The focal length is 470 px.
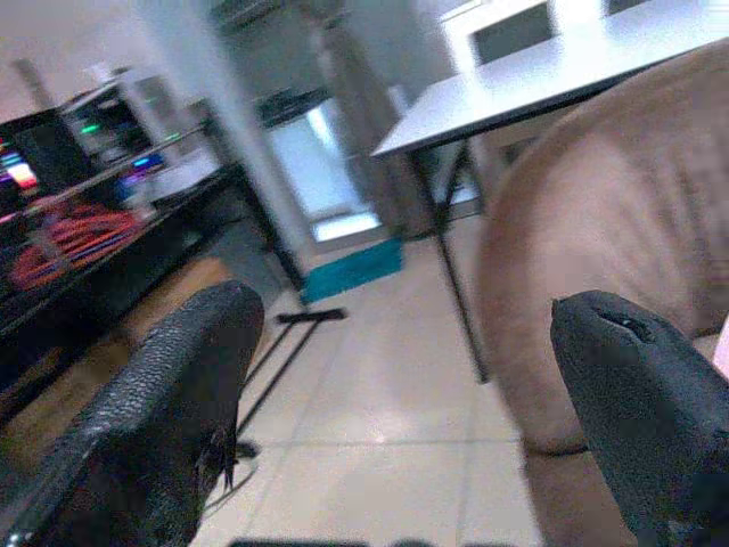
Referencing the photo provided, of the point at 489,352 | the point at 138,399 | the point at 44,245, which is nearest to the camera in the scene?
the point at 138,399

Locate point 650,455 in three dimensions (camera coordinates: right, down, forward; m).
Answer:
(0.042, 0.027, 0.069)

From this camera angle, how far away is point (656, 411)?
0.224 feet

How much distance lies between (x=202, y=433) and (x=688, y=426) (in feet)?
0.229

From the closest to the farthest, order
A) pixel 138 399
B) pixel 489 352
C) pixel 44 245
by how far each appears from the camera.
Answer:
pixel 138 399 < pixel 489 352 < pixel 44 245

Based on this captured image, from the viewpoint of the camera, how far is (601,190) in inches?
24.85

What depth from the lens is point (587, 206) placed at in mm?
622

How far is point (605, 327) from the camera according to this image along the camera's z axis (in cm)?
8.3

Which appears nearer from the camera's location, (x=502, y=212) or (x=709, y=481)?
(x=709, y=481)

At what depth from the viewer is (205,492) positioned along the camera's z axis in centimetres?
7.6

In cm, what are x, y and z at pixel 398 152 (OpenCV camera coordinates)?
(5.7, -24.3, 94.9)

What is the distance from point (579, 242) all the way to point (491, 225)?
0.114 m

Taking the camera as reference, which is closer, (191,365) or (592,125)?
(191,365)

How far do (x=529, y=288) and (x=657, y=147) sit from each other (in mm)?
282

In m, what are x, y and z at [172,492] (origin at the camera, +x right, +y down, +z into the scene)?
(-0.028, 0.032, 0.067)

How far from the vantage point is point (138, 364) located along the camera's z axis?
0.067 meters

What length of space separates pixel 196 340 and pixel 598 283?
62.1cm

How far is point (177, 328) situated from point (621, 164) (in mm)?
698

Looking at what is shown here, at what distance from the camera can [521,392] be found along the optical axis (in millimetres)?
567

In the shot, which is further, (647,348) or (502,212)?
(502,212)

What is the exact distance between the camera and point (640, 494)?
2.83 inches

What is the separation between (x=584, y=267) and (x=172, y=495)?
0.612 meters

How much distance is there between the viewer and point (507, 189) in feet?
2.189
